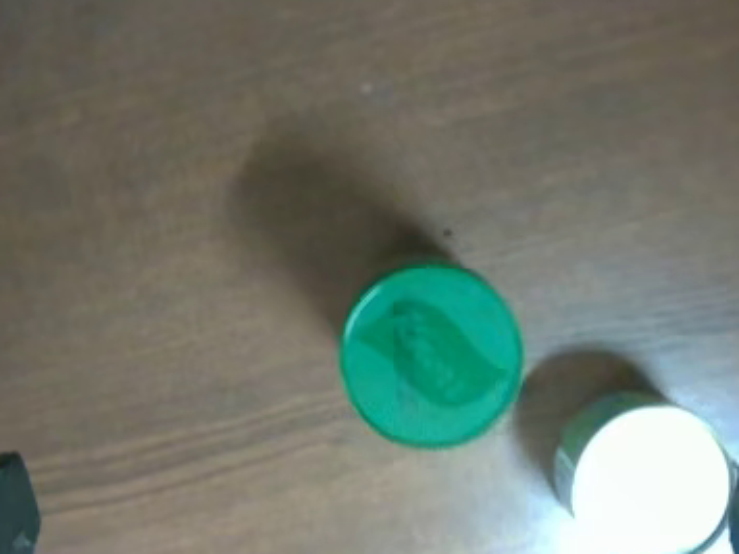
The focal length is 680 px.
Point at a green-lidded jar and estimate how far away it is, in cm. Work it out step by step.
Location: (431, 340)
Endpoints: (430, 263), (430, 446)
Apparent span = 446 - 263 = 183 px
Physical span ≈ 6.5 cm
Distance = focal length * physical span / apparent span = 680 * 6.5 / 183 = 24.2 cm
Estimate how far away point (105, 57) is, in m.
0.31
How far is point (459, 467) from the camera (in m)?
0.33
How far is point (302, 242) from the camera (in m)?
0.32
